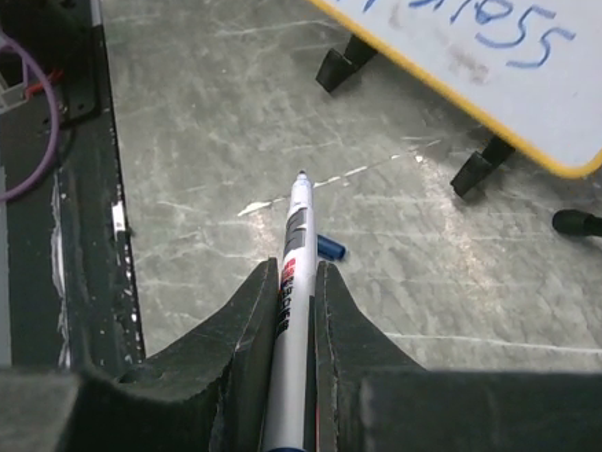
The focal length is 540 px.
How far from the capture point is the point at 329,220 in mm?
429

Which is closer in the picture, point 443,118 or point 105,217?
point 443,118

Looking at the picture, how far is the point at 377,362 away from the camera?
84mm

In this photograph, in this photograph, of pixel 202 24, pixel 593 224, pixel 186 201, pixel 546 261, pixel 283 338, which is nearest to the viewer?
pixel 283 338

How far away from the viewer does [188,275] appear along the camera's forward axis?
44.7 centimetres

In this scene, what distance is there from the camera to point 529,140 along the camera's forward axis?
1.119 ft

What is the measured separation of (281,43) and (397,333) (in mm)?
289

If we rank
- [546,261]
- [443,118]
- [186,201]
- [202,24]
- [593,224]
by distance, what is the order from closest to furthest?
[593,224] < [546,261] < [443,118] < [186,201] < [202,24]

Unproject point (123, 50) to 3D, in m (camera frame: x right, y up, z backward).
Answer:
(-0.184, 0.182, -0.558)

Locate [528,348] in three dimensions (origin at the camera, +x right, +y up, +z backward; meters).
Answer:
(0.152, -0.082, -0.358)

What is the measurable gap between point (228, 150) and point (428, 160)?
0.174m

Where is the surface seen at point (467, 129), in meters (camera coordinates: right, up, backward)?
(0.133, 0.076, -0.423)

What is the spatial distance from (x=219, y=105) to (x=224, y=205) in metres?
0.102

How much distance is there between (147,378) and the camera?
0.076 meters

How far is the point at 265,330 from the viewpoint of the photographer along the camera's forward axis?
0.112m

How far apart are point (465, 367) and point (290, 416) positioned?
29.4 cm

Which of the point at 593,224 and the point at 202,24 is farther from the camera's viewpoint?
the point at 202,24

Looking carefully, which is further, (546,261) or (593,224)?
(546,261)

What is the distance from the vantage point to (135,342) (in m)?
0.438

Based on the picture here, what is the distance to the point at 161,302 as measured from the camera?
44.5 cm

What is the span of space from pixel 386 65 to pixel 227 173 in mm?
168

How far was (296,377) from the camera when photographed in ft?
0.357

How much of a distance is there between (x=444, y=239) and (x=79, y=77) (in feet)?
1.302
